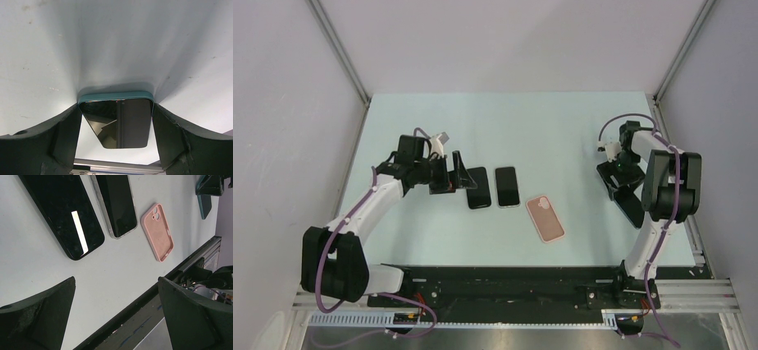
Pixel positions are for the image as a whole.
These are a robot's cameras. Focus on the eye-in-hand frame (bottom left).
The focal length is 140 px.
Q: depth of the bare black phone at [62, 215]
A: Approx. 0.209 meters.
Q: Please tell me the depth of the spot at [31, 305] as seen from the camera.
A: Approx. 0.078 meters.
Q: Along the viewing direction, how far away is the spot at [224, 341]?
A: Approx. 0.061 meters.
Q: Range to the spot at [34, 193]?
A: Approx. 0.181 meters.
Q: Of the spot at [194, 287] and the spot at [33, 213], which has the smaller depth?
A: The spot at [33, 213].
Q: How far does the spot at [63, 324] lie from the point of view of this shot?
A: Approx. 0.117 meters.
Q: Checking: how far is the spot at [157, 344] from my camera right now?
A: Approx. 0.535 meters.
